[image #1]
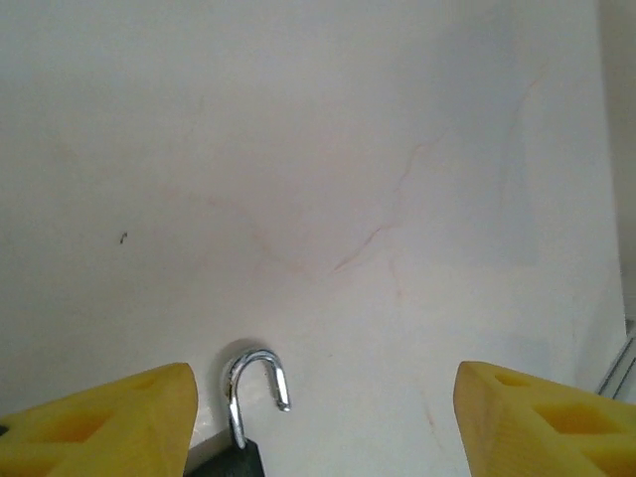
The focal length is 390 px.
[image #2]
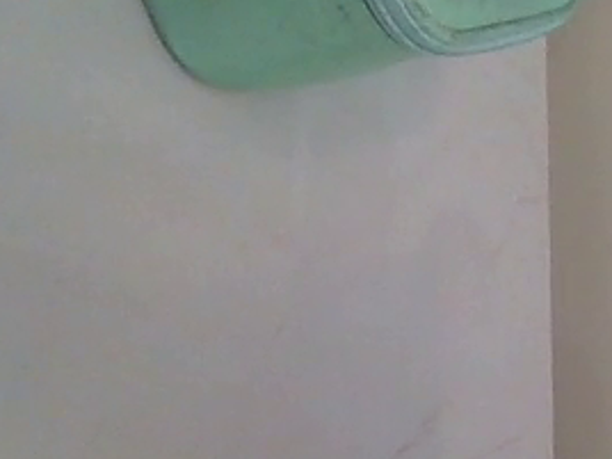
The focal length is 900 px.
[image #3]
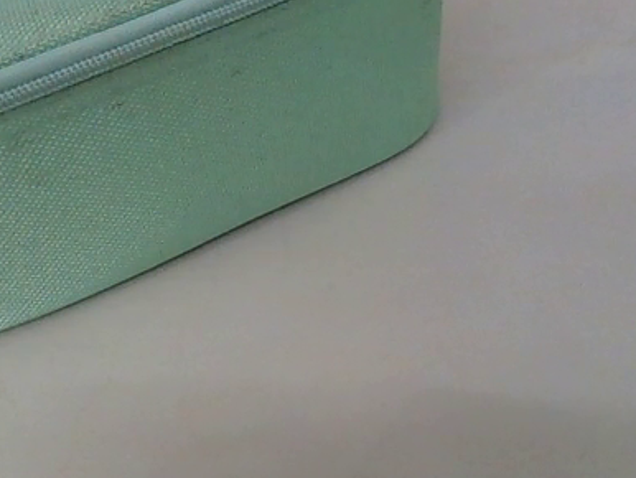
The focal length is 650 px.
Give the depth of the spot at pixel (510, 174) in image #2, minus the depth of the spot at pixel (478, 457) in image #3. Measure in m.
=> 0.433 m.
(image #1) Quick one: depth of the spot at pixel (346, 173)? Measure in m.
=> 0.176 m.
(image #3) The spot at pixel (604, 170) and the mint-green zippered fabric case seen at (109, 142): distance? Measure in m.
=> 0.167 m.
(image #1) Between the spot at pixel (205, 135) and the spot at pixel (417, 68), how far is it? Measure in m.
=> 0.137 m.
